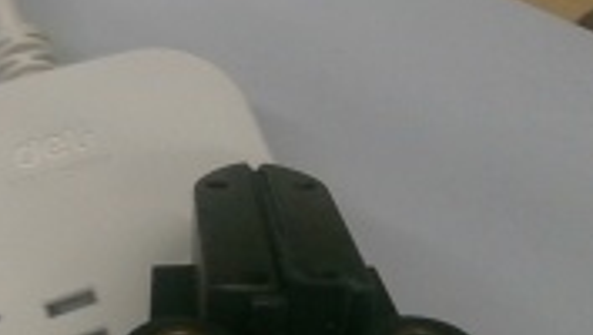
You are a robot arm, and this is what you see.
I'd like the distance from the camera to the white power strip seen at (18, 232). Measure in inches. About 4.3 inches.
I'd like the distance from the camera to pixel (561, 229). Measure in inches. About 6.9 inches.
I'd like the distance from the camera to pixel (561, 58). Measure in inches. About 7.7 inches.
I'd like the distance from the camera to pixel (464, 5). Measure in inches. About 7.7 inches.
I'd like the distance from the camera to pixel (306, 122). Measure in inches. About 6.7 inches.
